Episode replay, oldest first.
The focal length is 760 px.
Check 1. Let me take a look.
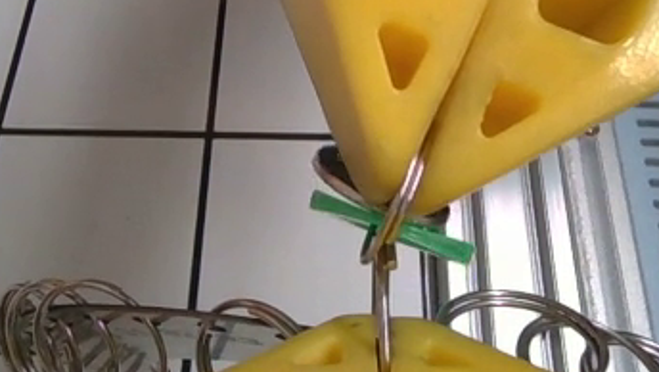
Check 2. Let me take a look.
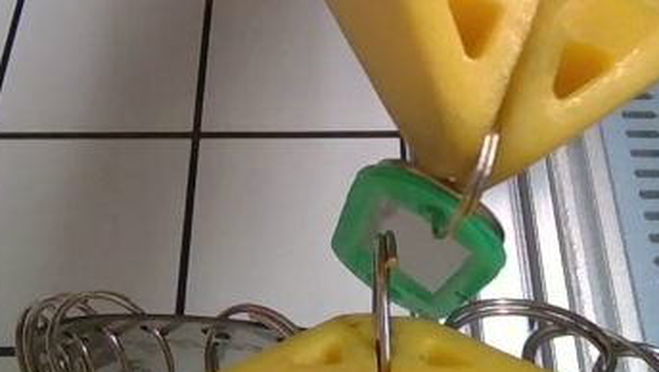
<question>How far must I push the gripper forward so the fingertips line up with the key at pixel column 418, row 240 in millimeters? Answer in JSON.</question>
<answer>{"value_mm": 8}</answer>
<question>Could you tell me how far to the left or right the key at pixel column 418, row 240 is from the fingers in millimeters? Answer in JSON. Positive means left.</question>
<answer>{"left_mm": -5}</answer>
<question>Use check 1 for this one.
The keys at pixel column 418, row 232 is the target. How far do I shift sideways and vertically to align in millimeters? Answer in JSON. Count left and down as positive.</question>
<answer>{"left_mm": -5, "down_mm": -16}</answer>
